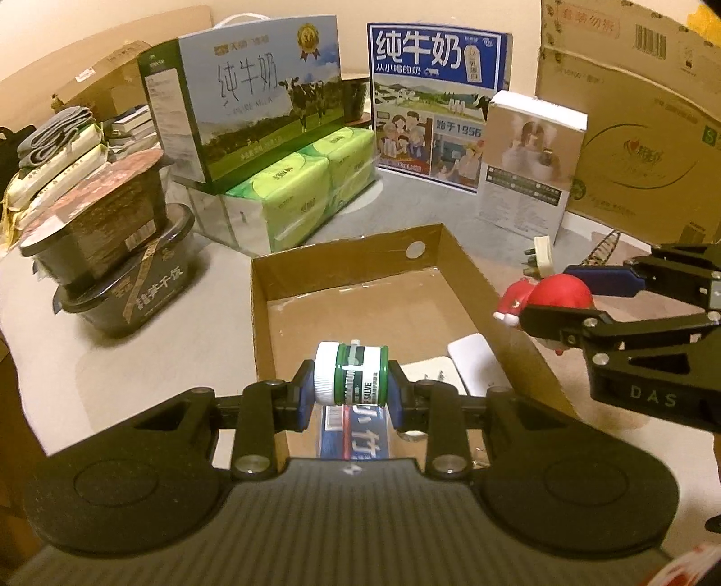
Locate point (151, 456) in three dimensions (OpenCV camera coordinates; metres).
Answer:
(-0.042, 0.036, 0.055)

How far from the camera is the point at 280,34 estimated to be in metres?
0.335

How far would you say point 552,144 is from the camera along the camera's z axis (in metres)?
0.335

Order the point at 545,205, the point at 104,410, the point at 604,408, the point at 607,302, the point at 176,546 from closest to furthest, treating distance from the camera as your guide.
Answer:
the point at 176,546
the point at 604,408
the point at 104,410
the point at 607,302
the point at 545,205

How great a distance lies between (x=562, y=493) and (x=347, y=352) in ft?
0.345

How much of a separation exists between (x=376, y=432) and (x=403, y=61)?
1.687ft

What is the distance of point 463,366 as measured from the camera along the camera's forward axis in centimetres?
27.7

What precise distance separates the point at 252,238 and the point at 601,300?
0.459 metres

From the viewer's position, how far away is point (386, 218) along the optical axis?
48.5 cm

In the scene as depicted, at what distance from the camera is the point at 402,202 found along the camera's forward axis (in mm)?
515

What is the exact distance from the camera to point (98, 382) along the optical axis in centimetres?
29.5

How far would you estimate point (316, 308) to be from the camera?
361 mm

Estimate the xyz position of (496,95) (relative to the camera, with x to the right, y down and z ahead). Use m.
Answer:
(0.195, -0.253, 0.369)

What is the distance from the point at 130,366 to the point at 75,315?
17.1cm

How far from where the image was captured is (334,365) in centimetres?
13.5

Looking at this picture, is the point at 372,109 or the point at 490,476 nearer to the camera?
the point at 490,476

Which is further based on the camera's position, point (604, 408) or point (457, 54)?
point (457, 54)

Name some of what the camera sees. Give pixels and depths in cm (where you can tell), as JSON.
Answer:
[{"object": "green salve jar", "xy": [352, 377], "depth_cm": 13.2}, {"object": "white power strip", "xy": [476, 361], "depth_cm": 28.0}, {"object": "big cardboard box", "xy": [631, 135]}, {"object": "blue card pack", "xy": [354, 435], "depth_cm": 22.3}, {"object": "wire cone", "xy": [604, 244]}, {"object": "open cardboard tray", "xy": [343, 262], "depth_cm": 36.0}]
